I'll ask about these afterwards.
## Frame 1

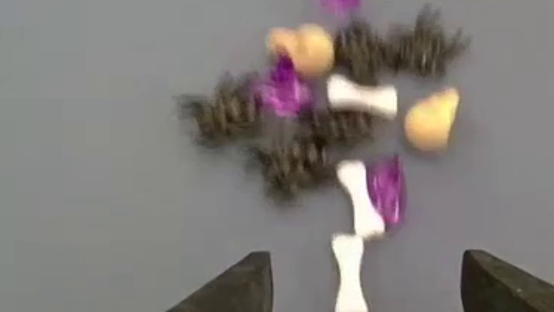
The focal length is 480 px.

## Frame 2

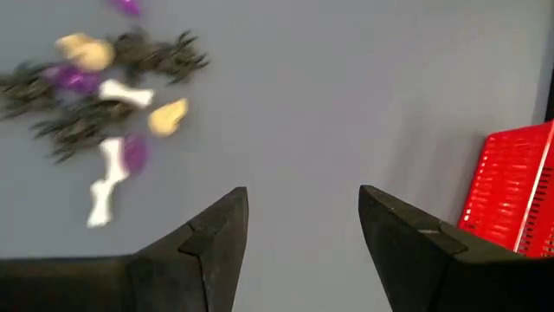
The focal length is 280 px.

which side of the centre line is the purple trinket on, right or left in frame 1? Right.
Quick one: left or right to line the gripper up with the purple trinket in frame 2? Left.
